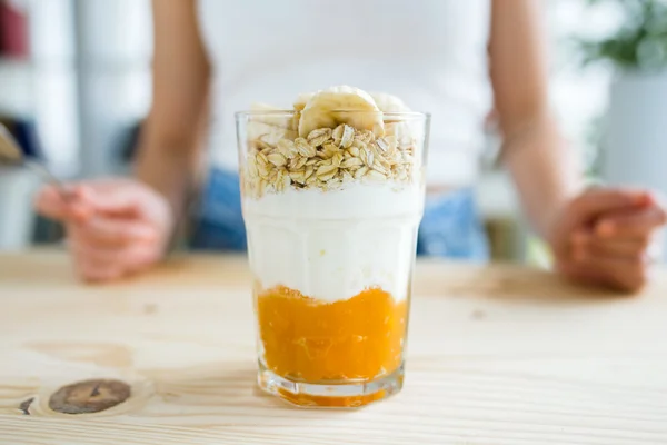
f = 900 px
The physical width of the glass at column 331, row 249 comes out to 74 millimeters.
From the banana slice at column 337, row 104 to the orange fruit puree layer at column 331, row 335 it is 105 millimeters.
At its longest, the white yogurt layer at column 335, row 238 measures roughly 75 millimeters.
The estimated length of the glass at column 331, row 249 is 132 millimeters.
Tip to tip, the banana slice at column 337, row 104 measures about 33 millimeters.
